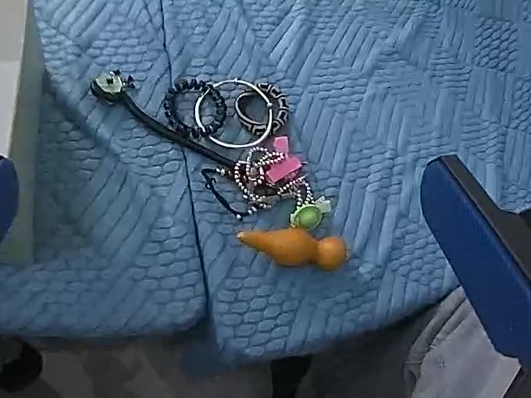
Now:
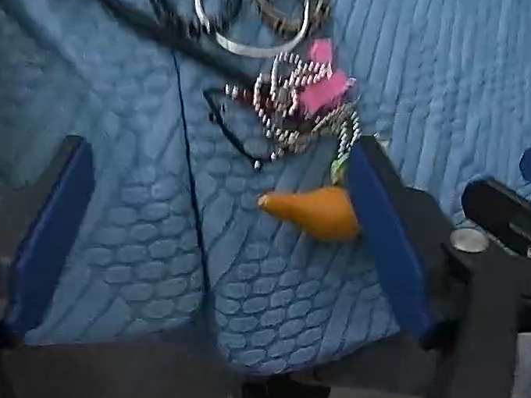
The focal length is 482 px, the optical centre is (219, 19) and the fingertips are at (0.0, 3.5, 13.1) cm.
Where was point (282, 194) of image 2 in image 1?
[255, 232]
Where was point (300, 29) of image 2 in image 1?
[266, 130]
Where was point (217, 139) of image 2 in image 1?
[212, 200]
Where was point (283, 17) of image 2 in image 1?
[255, 123]
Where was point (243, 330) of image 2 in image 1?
[231, 324]
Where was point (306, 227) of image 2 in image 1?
[273, 255]
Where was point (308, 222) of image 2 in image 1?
[272, 249]
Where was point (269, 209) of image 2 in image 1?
[246, 242]
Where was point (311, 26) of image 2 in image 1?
[274, 127]
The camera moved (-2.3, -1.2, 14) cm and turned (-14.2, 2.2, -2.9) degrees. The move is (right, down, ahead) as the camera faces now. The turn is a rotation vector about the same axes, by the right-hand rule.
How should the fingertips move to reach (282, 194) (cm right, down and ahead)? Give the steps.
Match in image 1: (255, 232)
Lens distortion: too large to triangulate
Estimated depth ≈ 21.5 cm
Right of the camera ≈ 3.0 cm
Down from the camera ≈ 8.2 cm
From the fingertips = (right, down, depth) - fingertips = (3.0, 8.2, 21.5) - (0.0, 3.5, 13.1) = (3.0, 4.7, 8.4) cm
Would closing now pinch that exact spot? no
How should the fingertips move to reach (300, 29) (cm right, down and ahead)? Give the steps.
Match in image 1: (266, 130)
Lens distortion: small
Without the rotation = (266, 130) rotated by (14.2, -2.2, 2.9) degrees = (244, 10)
Parallax in x = 244 - 300 = -56 px
Pixels from centre = 244 - 219 = 25 px
Depth = (focal length * move right - pixels from centre * move ahead) / parallax = (482 * (-2.3) - 25 * 14) / (-56) = (-1108.6 - 350) / (-56) = -1458.6 / (-56) = 26.0 cm
Right of the camera = (x - centre x) * depth / focal length = (300 - 219) * 26.0 / 482 = 4.4 cm
Down from the camera = (y - centre y) * depth / focal length = (29 - 19) * 26.0 / 482 = 0.5 cm
From the fingertips = (right, down, depth) - fingertips = (4.4, 0.5, 26.0) - (0.0, 3.5, 13.1) = (4.4, -3.0, 12.9) cm
Would closing now pinch that exact spot? no
